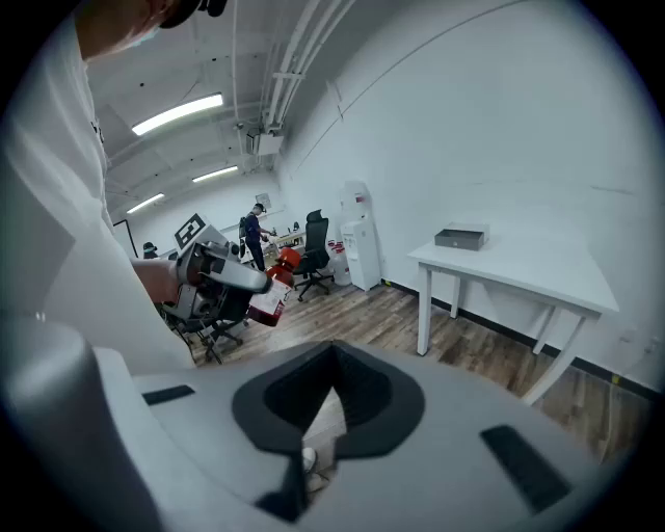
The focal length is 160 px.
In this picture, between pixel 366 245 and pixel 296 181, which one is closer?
pixel 366 245

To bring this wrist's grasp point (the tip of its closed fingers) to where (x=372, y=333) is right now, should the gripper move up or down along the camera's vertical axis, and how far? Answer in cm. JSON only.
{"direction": "down", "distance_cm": 51.2}

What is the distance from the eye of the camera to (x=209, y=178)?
3263mm

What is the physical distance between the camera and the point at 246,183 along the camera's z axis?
3.800 meters

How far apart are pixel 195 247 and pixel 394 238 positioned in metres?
1.500

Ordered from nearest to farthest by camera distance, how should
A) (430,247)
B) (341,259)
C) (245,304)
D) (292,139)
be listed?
(245,304) → (430,247) → (341,259) → (292,139)

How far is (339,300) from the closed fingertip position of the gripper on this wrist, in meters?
1.677

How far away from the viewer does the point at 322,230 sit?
1.939 metres

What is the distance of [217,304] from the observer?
19.9 cm

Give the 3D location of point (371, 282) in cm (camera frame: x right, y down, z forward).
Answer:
(44.6, 19.8, 178.9)

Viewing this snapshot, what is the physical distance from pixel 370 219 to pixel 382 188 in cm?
36.0

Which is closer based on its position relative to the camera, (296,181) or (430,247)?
(430,247)

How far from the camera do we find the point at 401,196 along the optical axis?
1177 millimetres

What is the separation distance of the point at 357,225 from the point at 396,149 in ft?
2.531

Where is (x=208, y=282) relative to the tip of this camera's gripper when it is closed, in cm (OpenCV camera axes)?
(-17.1, -2.9, 8.2)

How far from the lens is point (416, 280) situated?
4.539ft

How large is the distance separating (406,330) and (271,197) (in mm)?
4629

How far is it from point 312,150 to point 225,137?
6.363ft

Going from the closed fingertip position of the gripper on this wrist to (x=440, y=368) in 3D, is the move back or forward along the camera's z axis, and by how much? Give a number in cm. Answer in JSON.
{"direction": "back", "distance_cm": 4.7}

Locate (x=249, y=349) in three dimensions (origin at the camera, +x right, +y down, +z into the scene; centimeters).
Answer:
(-82.5, 83.9, 134.2)

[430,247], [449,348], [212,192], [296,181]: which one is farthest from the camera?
[212,192]

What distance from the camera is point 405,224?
125.7 cm

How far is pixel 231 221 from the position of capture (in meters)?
3.858

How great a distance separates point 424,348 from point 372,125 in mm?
1783

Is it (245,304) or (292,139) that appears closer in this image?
(245,304)

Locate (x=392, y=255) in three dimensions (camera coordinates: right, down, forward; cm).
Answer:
(60.6, -10.3, 154.8)

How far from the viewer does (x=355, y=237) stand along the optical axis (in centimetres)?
155.5
